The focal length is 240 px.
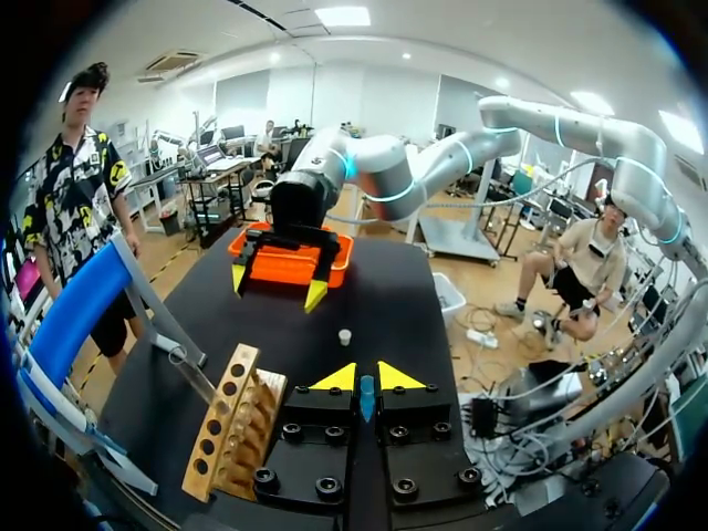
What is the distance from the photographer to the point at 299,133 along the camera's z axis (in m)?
3.522

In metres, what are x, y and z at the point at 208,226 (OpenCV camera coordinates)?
(-1.601, -0.515, 1.981)

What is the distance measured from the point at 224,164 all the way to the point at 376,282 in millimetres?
2081

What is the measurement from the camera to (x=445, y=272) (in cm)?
197.0

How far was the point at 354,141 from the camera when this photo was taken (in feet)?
1.277

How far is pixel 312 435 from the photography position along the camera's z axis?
6.8 cm

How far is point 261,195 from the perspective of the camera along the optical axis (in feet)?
5.989

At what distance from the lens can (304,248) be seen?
0.627 meters

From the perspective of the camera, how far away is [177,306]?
435 mm

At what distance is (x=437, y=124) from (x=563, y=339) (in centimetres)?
471.8

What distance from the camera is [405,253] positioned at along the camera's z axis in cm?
70.5

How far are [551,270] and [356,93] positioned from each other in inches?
188.30

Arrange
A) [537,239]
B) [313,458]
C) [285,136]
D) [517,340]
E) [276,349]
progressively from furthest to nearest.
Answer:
[285,136] → [537,239] → [517,340] → [276,349] → [313,458]

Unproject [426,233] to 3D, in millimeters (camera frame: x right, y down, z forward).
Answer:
(625, -434, 2319)

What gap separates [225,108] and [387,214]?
636.2 centimetres

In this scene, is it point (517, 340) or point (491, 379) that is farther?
point (517, 340)

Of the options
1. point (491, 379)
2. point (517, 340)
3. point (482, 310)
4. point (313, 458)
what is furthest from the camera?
point (482, 310)

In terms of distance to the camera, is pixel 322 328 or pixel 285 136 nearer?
pixel 322 328

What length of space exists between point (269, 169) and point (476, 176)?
12.061 ft

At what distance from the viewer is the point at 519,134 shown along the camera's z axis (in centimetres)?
42.3

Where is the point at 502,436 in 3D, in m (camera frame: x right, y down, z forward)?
(0.633, 0.736, 0.755)

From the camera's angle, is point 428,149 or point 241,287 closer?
point 241,287

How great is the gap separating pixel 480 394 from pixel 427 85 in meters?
5.318
